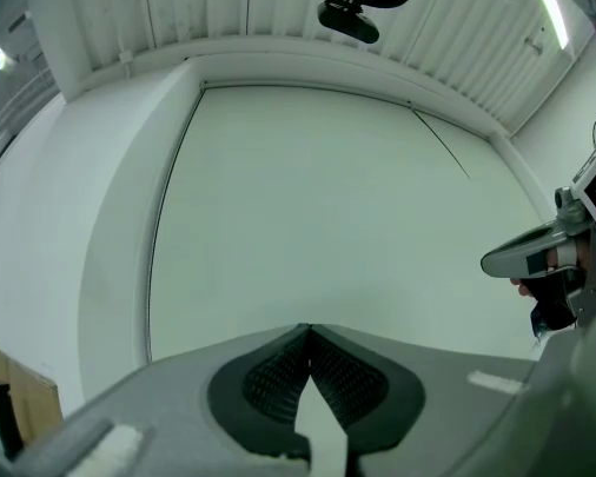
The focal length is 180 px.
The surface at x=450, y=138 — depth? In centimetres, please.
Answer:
106.0
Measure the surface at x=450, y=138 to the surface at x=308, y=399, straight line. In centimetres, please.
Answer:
186.2
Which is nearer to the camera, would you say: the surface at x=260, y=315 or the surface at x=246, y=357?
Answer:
surface at x=246, y=357
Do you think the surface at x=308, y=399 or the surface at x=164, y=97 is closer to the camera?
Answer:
surface at x=308, y=399
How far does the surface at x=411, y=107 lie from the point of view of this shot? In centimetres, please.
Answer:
115.0
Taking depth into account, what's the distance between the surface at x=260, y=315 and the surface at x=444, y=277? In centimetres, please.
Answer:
63.4
